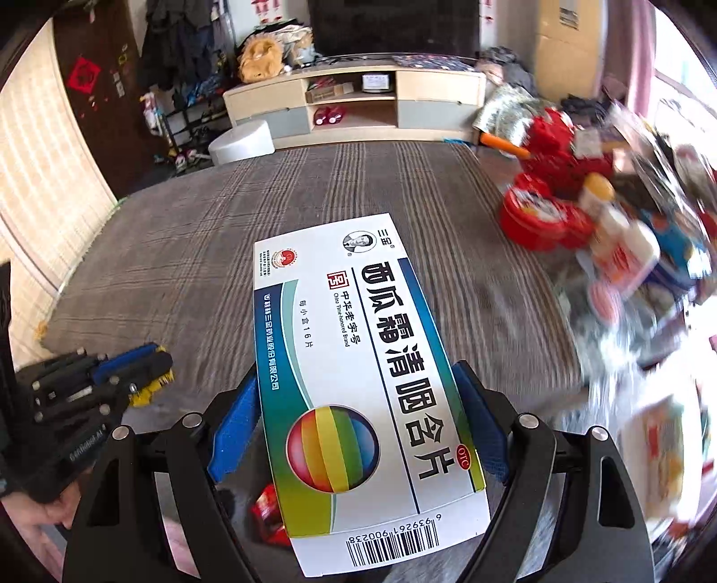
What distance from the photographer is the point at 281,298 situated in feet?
0.37

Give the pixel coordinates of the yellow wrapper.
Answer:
(150, 390)

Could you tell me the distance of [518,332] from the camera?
25.3 cm

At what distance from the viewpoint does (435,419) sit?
8.5 cm

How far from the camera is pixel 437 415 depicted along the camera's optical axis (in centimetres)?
8.6

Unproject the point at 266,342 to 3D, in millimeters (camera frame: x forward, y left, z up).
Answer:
(103, 36, -19)

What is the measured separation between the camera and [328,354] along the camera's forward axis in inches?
3.93

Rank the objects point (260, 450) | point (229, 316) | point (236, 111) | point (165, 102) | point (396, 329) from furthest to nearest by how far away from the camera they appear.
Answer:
point (165, 102) → point (236, 111) → point (229, 316) → point (260, 450) → point (396, 329)

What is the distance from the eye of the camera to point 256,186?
47.4cm

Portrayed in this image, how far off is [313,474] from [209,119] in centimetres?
222.7

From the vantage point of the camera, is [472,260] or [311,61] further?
[311,61]

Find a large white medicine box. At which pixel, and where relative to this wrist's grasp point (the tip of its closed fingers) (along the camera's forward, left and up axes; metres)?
(359, 314), offset (-0.021, 0.001, 0.029)

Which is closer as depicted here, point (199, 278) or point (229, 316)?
point (229, 316)

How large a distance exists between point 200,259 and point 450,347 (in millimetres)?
361

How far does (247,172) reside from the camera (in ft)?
1.70

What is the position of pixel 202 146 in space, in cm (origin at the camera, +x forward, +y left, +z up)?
(157.2, 113.5, 108.0)

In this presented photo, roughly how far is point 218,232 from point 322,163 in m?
0.24

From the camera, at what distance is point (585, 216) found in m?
0.29

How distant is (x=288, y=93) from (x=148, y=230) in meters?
1.25
